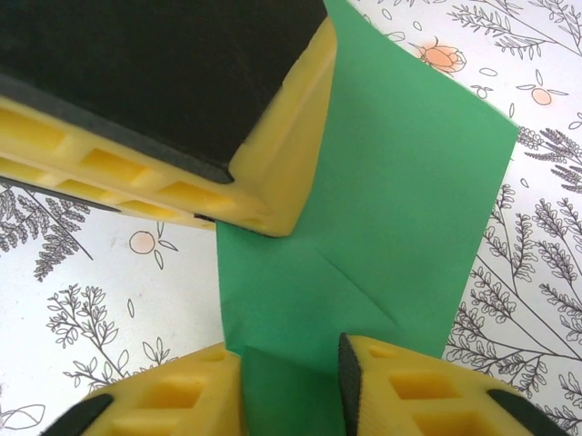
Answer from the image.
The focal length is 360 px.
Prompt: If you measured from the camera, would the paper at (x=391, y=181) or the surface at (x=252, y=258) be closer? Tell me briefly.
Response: It's the surface at (x=252, y=258).

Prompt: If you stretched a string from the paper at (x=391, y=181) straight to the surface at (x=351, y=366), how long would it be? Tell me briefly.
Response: Roughly 6.9 cm in a straight line.

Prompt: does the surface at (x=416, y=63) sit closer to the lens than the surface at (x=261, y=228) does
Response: no

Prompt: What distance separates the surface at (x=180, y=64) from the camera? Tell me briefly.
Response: It's 3.9 cm away.

